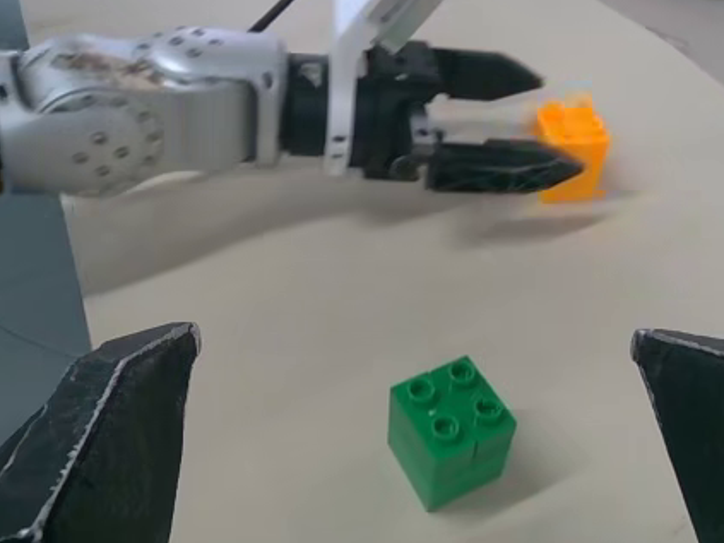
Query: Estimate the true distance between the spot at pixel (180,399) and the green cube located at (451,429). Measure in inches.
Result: 5.4 inches
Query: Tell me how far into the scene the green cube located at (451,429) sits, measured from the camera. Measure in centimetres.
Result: 21.6 centimetres
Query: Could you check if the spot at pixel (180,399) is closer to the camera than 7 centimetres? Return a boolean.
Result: false
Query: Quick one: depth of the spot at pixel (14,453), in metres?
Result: 0.064 metres
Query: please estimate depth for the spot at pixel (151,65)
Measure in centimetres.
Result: 28.7 centimetres
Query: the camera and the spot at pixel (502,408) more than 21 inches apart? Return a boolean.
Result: false
